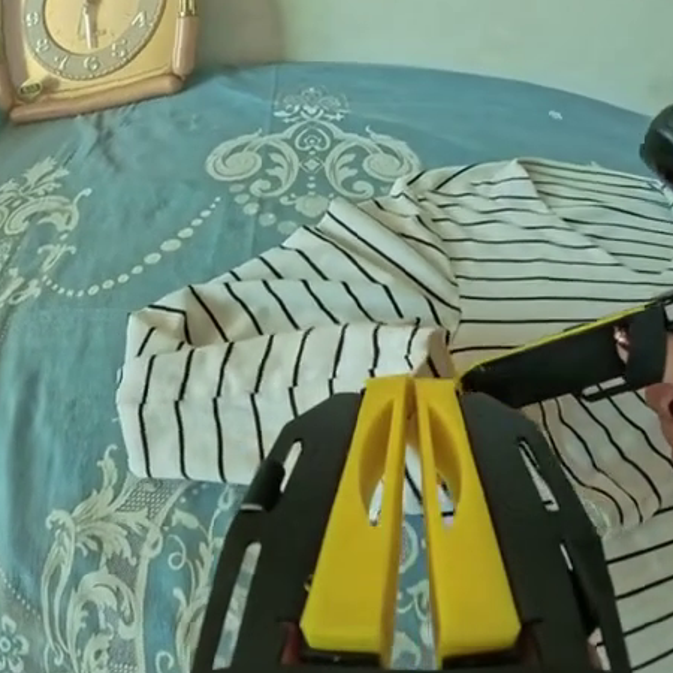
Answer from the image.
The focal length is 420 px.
<question>Verify: the spot at pixel (419,166) has smaller depth from the camera than the spot at pixel (280,265).</question>
<answer>No</answer>
<question>Give the depth of the spot at pixel (344,202) relative to the camera. (Unit: millimeters)</question>
<answer>421</answer>
<question>does the spot at pixel (630,244) sit closer to the lens than the spot at pixel (536,142) does</question>
<answer>Yes</answer>
<question>Camera distance of the spot at pixel (199,45) in millimeters?</question>
<answer>745</answer>
<question>Compute the depth of the spot at pixel (139,159) in camera coordinates. (Unit: millimeters)</question>
<answer>569</answer>
<question>If I drew a straight line from the spot at pixel (139,159) to the spot at pixel (536,142), how long would it be in millimeters?</question>
<answer>602</answer>
